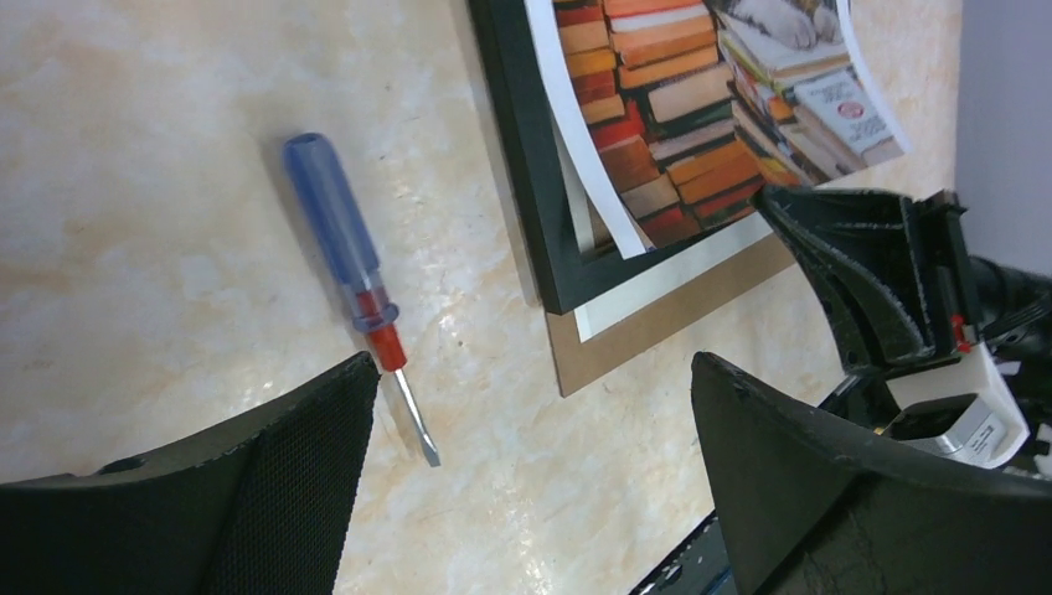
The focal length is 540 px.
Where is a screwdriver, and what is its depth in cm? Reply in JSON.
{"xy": [341, 242], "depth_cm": 21.4}
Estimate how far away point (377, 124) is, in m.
0.231
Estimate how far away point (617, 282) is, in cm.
30.8
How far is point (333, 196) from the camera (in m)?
0.209
